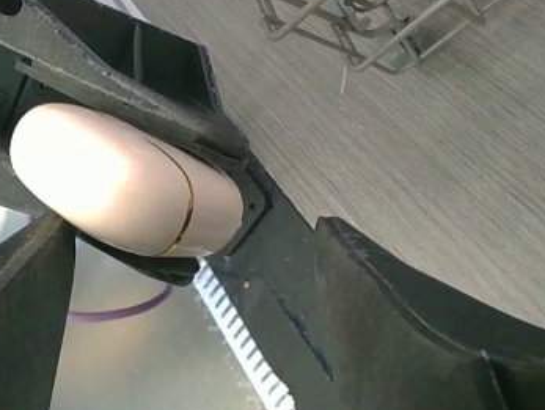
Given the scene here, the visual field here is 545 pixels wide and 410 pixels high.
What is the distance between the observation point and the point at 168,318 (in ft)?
1.907

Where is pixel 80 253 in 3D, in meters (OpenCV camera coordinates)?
(-0.221, 0.056, 0.695)

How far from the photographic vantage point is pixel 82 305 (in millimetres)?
684

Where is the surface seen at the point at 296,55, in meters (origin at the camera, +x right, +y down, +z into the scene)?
(0.019, -0.123, 0.503)

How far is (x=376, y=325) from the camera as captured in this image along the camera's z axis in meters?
0.099

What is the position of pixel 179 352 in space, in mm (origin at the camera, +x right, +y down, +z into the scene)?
(-86, 134, 567)

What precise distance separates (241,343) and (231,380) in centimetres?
3.3

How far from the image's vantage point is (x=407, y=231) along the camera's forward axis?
42.7 cm

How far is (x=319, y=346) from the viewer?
1.530 feet

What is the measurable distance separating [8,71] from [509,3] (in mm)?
318

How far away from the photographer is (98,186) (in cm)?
12.1

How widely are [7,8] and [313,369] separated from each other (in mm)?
366

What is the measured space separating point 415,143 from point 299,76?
0.397 feet

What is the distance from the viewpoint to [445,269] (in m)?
0.409

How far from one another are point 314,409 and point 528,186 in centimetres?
21.7

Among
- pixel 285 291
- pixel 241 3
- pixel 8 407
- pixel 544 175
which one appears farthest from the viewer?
pixel 241 3

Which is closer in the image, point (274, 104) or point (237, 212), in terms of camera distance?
point (237, 212)

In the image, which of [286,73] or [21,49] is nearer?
[21,49]

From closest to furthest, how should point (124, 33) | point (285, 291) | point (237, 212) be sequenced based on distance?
1. point (237, 212)
2. point (124, 33)
3. point (285, 291)

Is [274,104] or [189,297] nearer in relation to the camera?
[274,104]

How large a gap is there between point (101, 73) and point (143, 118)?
0.018m

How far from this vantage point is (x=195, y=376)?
0.553m

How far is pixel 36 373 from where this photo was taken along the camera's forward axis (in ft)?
0.373
